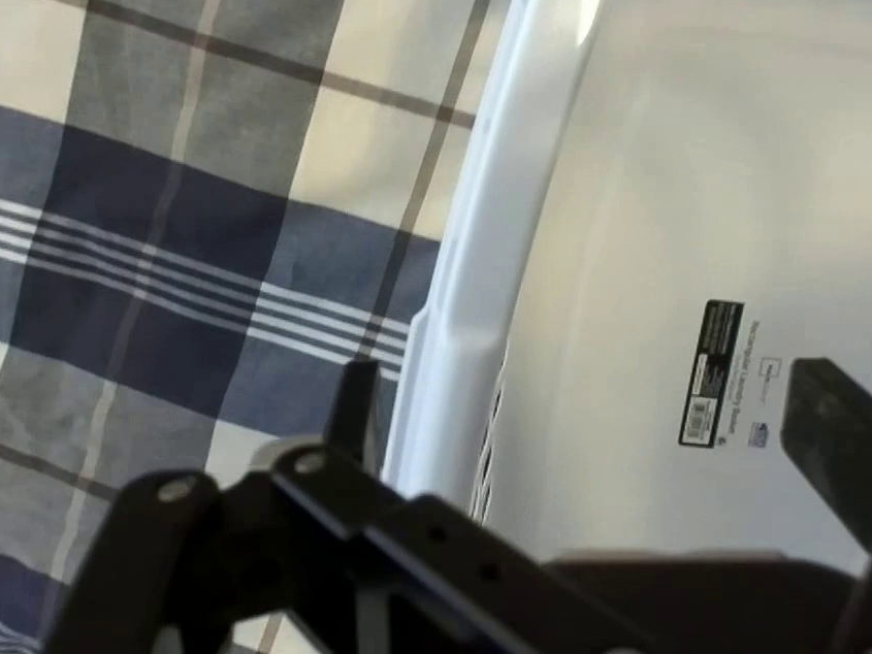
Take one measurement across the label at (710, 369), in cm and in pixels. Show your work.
Actual size ≈ 9.7 cm
Edges: (694, 446), (726, 301)
Size in the image = √((726 − 694)² + (446 − 301)²) = 148 px
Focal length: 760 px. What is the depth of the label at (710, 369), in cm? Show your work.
Distance = focal length × actual size ÷ size in the image = 760 × 9.7 ÷ 148 = 49.8 cm
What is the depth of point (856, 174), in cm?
45.9
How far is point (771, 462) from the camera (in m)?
0.495
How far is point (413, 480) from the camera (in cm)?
23.7
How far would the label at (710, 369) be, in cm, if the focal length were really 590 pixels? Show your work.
Distance = focal length × actual size ÷ size in the image = 590 × 9.7 ÷ 148 = 38.7 cm
